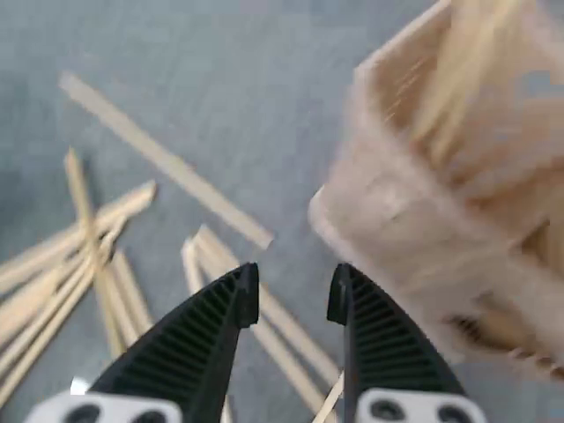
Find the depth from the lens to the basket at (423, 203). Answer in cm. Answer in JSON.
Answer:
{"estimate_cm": 13}
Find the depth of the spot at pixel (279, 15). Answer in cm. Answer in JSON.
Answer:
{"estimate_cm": 32}
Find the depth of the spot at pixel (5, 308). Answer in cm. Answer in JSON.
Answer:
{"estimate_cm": 25}
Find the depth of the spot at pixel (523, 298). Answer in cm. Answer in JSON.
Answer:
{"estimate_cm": 12}
